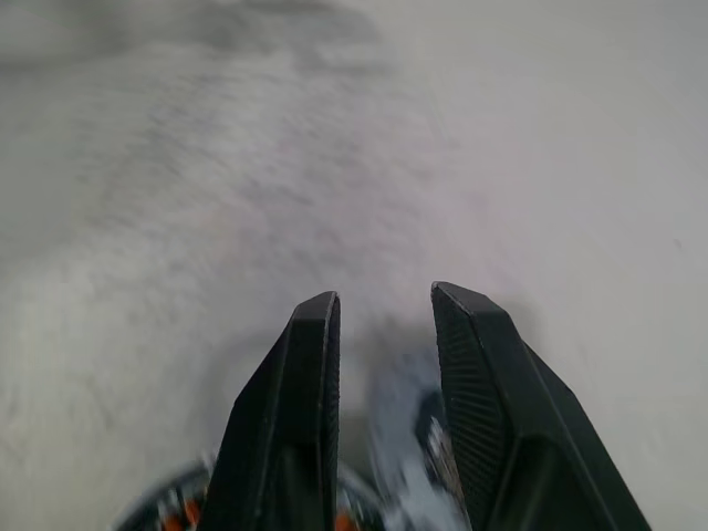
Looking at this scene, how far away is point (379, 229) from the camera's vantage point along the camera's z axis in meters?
0.23

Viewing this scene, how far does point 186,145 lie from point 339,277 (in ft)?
0.40

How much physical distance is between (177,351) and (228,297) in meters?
0.03

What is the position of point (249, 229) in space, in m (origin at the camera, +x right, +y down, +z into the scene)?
(-0.051, -0.017, 0.215)

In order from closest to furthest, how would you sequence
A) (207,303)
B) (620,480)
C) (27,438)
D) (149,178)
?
(620,480)
(27,438)
(207,303)
(149,178)

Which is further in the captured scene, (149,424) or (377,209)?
(377,209)

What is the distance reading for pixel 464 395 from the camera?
77 millimetres

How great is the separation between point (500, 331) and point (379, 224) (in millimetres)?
159

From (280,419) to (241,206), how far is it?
0.17m

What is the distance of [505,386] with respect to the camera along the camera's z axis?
0.211ft

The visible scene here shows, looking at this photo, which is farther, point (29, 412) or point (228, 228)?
point (228, 228)

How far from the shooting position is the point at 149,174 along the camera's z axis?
229 mm

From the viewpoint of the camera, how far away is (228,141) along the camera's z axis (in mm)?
250

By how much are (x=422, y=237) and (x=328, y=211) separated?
51mm

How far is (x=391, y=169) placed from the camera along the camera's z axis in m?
0.25

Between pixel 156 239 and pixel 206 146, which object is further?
pixel 206 146

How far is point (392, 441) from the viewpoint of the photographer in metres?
0.14

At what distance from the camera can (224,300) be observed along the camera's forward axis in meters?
0.19

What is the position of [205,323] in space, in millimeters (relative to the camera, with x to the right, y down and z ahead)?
(-62, 26, 183)

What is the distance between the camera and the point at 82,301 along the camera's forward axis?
0.597 feet

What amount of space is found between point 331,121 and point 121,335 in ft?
0.57

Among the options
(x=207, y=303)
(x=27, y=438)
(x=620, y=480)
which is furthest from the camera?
(x=207, y=303)

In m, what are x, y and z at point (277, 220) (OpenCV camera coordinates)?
(-0.038, -0.021, 0.221)
